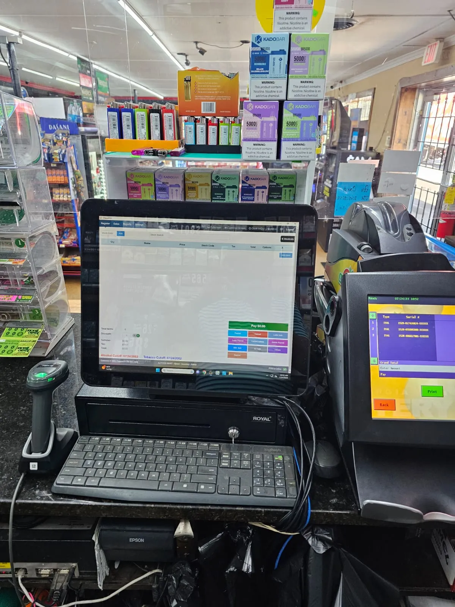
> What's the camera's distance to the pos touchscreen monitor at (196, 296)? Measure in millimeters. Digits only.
815
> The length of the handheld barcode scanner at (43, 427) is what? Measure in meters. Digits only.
0.193
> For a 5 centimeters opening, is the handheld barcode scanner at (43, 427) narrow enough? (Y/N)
N
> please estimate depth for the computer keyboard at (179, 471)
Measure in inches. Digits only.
30.8
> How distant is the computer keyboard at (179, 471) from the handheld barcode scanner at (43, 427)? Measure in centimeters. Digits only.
24.9
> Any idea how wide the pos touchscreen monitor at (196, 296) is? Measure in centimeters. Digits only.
34.1
